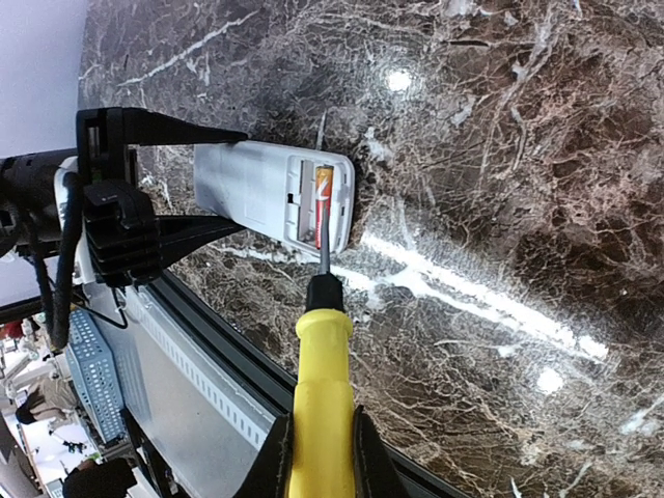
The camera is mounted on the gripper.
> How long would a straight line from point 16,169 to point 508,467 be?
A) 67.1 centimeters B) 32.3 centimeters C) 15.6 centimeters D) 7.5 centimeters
B
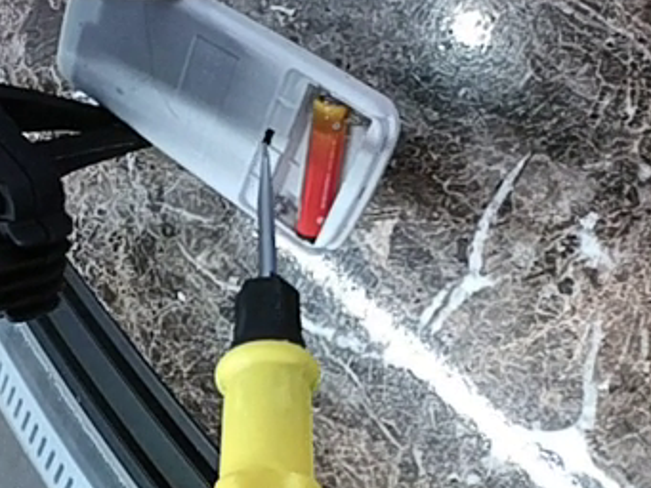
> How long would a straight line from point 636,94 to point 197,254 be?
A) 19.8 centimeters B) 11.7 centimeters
A
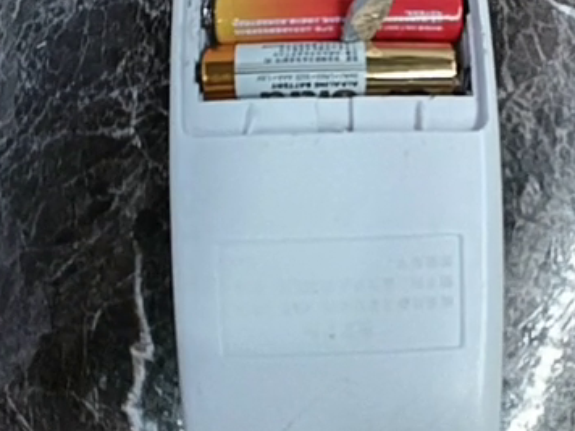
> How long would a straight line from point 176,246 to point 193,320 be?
1.2 centimeters
